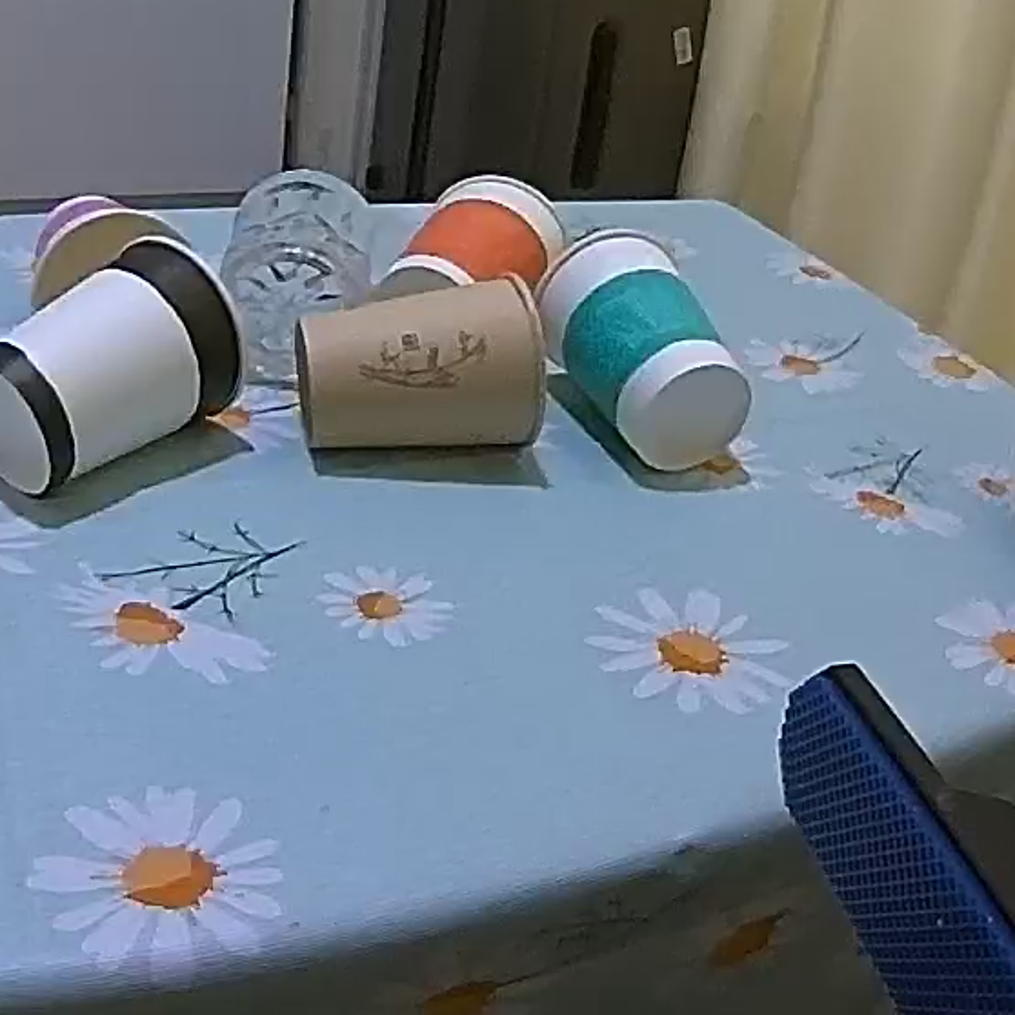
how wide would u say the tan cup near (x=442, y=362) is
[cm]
6.0 cm.

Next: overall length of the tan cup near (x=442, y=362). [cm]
9.2 cm.

